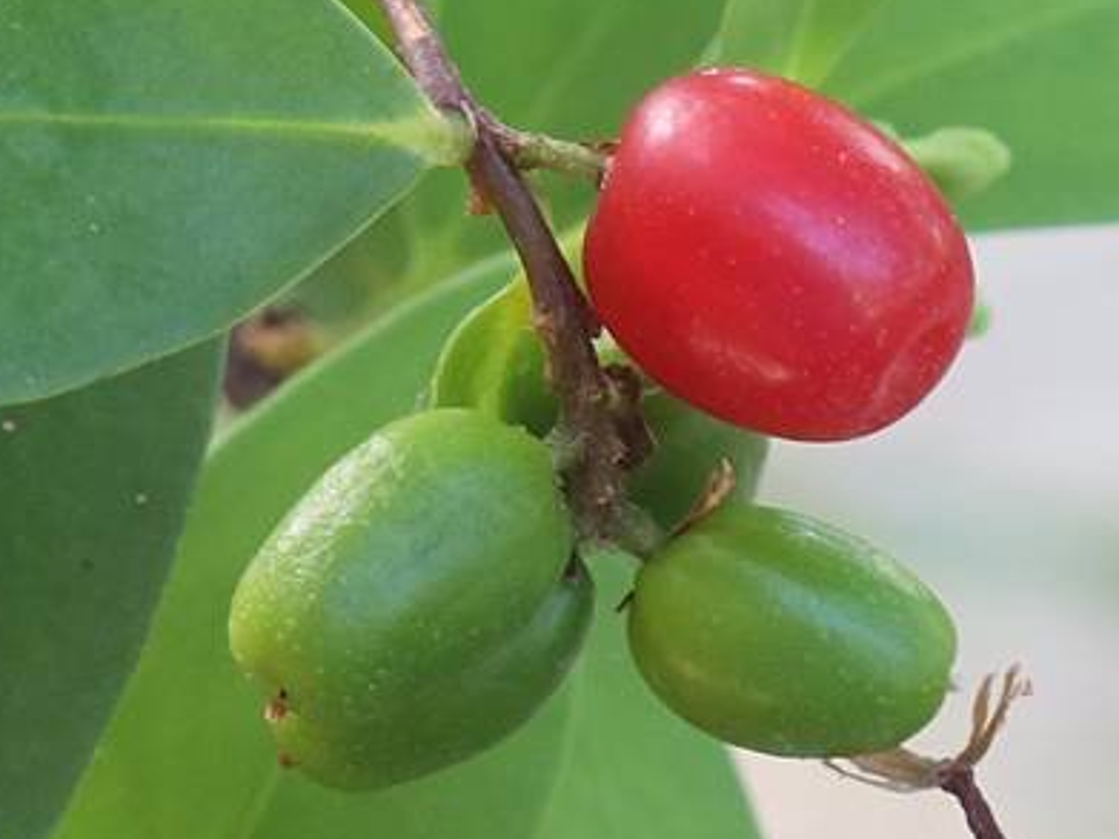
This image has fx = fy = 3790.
the ripe red fruit at pixel (777, 259) depth	10.5 cm
camera-to-berry cluster distance	10.6 cm
the unripe green fruit at pixel (413, 602) camera distance	10.2 cm
range to the surface at (702, 680)	10.6 cm
the surface at (95, 15) camera distance	10.9 cm
